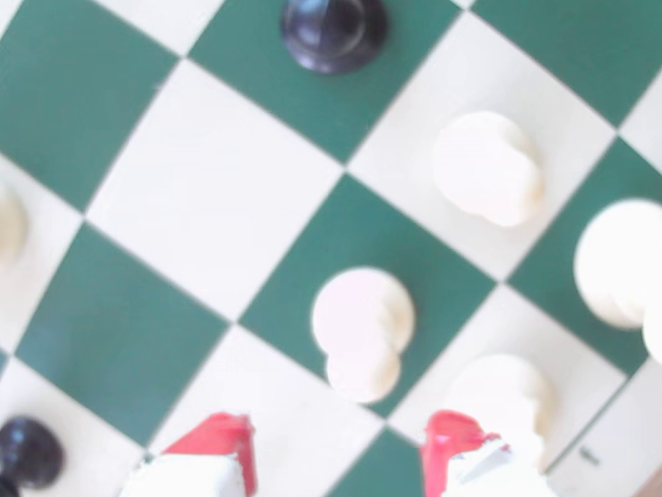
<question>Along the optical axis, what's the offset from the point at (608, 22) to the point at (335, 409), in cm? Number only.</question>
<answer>2.2</answer>
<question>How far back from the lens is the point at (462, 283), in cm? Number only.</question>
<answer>14.5</answer>
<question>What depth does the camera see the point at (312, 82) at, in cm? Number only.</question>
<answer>13.7</answer>
